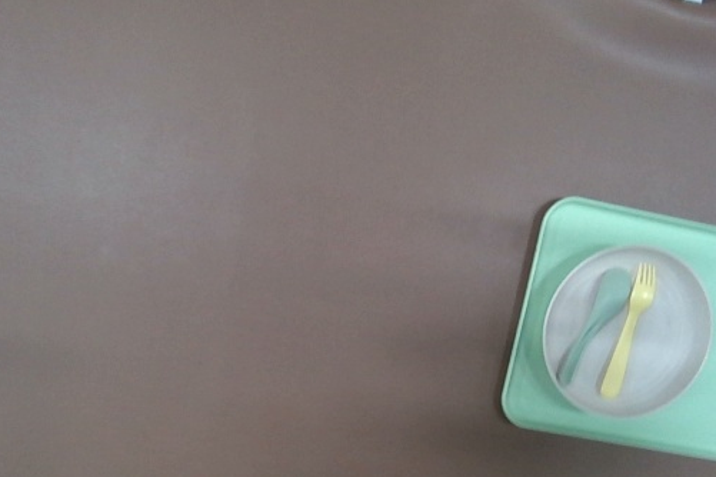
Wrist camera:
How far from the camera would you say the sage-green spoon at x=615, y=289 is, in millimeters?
615 millimeters
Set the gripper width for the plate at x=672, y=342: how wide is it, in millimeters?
189 millimeters
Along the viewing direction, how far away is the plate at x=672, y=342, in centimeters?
63.1 centimeters
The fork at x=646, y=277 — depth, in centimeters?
61.5 centimeters
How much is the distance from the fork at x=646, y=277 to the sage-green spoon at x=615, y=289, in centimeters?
3.8 centimeters
